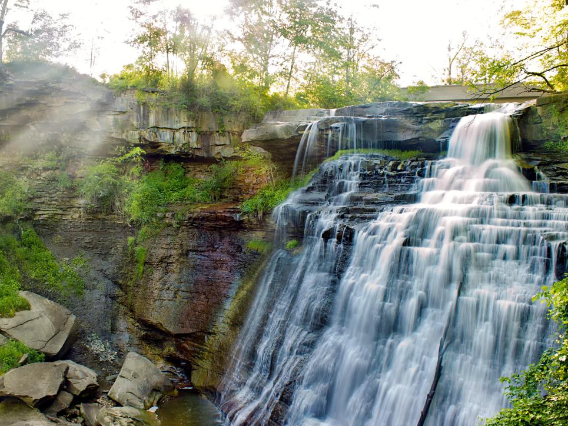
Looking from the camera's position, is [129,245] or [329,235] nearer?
[329,235]

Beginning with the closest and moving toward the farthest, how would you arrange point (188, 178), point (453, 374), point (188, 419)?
point (453, 374) → point (188, 419) → point (188, 178)

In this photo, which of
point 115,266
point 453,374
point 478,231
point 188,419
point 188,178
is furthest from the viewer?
point 188,178

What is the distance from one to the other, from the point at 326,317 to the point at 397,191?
4430 millimetres

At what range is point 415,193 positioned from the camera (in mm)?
11626

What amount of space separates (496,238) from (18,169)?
17399 millimetres

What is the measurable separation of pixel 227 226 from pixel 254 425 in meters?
6.59

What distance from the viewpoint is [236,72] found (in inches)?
777

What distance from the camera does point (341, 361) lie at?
925 centimetres

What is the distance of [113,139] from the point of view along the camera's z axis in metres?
17.8

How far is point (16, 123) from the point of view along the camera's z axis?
16984 millimetres

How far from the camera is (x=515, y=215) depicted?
30.6ft

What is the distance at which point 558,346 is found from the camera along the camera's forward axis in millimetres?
6912

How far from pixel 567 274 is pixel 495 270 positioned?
2149 mm

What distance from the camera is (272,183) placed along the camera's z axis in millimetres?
16218

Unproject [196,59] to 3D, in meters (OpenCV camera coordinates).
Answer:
(-4.01, -7.06, 19.14)

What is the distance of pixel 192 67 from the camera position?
61.8 feet

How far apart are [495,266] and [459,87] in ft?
60.7

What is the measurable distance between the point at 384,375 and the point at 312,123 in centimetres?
916

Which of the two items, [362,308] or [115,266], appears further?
[115,266]

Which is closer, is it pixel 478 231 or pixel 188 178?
pixel 478 231

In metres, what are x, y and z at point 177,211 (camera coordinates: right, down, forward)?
(-3.99, -0.06, 15.63)

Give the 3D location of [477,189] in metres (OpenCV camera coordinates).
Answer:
(5.25, -0.64, 11.44)
